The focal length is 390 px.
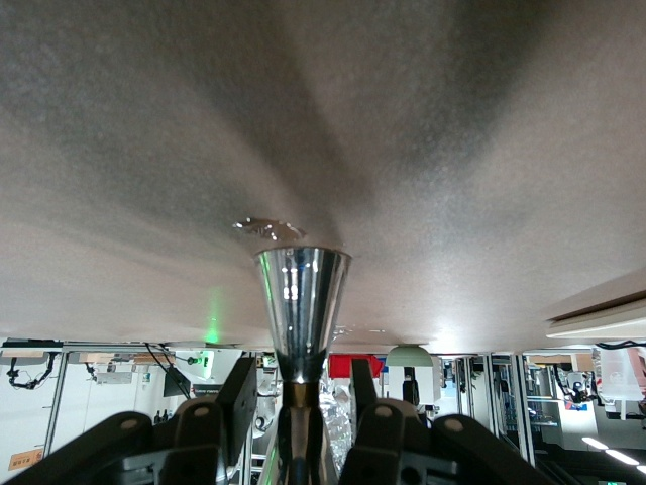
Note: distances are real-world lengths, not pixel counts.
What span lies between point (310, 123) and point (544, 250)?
0.12 m

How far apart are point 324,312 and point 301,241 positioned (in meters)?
0.03

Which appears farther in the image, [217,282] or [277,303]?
[217,282]

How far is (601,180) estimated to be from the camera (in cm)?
8.9

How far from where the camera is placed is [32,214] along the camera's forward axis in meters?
0.11

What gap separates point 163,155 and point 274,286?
8.2cm

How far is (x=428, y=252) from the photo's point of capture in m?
0.15

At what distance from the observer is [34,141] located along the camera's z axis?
7.5 cm

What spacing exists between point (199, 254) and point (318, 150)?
94mm

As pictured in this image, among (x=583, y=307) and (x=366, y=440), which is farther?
(x=583, y=307)

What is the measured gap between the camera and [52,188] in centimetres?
9.5

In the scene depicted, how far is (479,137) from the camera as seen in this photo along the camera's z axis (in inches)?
2.86

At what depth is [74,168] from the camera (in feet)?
0.28

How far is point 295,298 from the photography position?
15.0 cm

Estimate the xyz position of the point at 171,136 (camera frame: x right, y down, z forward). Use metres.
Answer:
(-0.029, -0.021, 0.073)

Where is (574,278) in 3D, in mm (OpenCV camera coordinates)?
(126, 16, 197)

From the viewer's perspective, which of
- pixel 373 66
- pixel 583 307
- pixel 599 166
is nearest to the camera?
pixel 373 66

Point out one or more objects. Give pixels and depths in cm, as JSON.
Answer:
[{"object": "jigger", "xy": [300, 302], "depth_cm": 15.0}]
